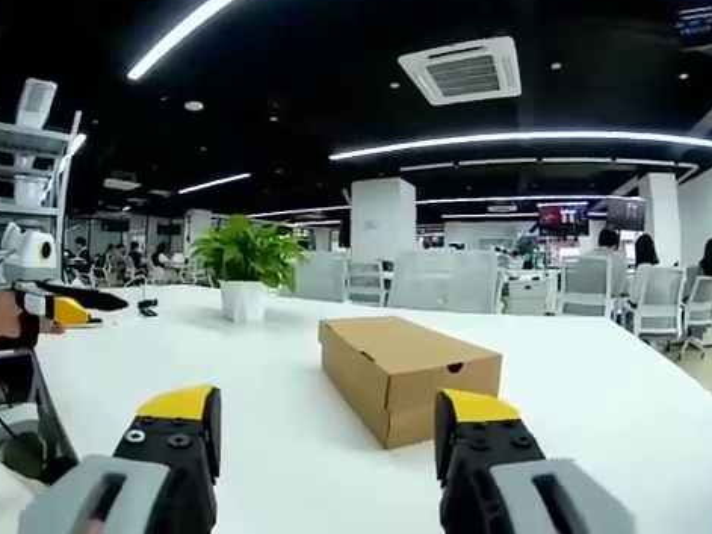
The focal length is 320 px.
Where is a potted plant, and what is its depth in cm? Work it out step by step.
Position in the image: (250, 257)
Edges: (221, 285), (290, 236)
Span in the image = √((290 − 221)² + (285 − 236)²) = 85 px
True span ≈ 26.5 cm
Distance from the camera = focal length × true span / span in the image = 320 × 26.5 / 85 = 99.8 cm
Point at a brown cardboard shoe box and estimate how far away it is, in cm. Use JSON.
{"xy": [387, 363], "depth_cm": 31.5}
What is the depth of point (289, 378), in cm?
51.5
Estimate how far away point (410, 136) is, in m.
3.880
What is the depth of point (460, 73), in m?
2.164
